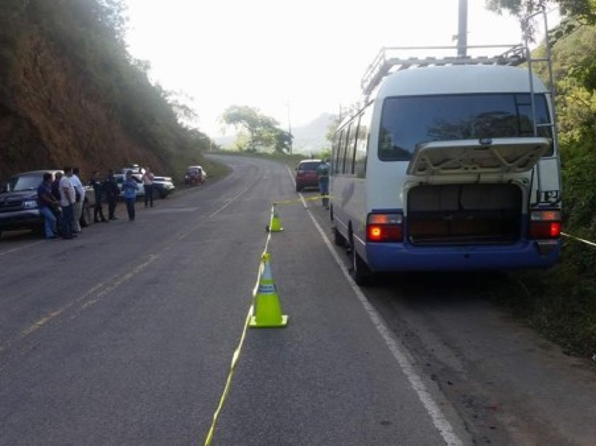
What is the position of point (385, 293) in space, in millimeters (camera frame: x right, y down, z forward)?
(1134, 920, 9405)

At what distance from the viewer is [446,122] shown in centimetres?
868

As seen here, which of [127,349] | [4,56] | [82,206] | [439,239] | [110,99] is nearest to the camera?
[127,349]

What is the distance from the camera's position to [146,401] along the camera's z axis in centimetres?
535

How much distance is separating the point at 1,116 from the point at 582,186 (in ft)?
73.8

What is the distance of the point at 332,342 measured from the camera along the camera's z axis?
695cm

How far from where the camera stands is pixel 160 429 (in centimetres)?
479

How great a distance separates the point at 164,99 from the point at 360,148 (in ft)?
187

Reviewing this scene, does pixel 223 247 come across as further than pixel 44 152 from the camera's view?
No

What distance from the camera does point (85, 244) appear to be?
54.2 ft

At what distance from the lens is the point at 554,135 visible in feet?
27.3

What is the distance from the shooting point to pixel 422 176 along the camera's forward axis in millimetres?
8221

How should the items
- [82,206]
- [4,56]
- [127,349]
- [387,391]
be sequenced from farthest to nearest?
1. [4,56]
2. [82,206]
3. [127,349]
4. [387,391]

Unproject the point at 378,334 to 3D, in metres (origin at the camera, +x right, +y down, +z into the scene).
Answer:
(0.81, 1.12, 7.24)

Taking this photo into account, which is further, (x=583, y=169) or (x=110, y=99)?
(x=110, y=99)

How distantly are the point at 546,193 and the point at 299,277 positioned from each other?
3925mm

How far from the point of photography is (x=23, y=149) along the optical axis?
28496mm

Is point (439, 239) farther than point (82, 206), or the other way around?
point (82, 206)

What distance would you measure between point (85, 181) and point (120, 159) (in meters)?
8.16

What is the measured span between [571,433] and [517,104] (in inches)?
194

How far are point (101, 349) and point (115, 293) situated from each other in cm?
301

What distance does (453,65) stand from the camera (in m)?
9.25

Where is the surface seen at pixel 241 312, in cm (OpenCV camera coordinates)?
(-66, 104, 841)
